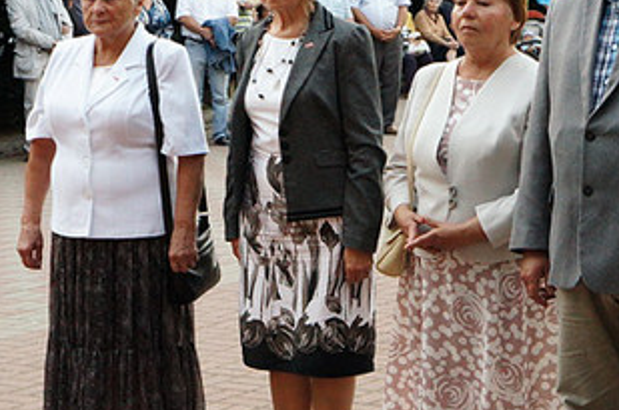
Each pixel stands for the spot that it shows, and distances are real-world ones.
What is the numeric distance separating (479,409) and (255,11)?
44.9 ft

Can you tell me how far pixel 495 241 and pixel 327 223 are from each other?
0.73 meters

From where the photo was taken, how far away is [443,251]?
5170 millimetres

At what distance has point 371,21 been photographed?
19.6m

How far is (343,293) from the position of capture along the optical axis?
18.2 ft

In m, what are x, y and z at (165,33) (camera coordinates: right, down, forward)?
(-1.61, -1.93, 18.82)

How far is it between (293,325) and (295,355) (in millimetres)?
103

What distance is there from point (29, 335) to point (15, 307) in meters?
0.83

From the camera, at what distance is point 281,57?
561cm

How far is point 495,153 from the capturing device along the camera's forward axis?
5.14 m

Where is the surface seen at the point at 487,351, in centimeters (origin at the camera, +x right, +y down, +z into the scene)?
(55, 45, 513)

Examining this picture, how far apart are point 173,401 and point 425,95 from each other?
4.63 ft

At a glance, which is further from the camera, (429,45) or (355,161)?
(429,45)

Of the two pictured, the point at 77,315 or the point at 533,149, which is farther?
the point at 77,315

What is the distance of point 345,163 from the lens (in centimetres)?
554

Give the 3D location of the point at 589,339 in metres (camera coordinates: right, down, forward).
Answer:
(0.78, 0.37, 4.62)

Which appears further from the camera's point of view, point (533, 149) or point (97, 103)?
point (97, 103)

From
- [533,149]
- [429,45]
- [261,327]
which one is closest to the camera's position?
[533,149]

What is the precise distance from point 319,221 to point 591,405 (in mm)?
1285

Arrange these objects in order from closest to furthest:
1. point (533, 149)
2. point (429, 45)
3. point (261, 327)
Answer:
point (533, 149)
point (261, 327)
point (429, 45)

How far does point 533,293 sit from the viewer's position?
4789 mm

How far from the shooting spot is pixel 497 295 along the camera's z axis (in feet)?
16.9

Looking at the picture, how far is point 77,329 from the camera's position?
5.86 meters
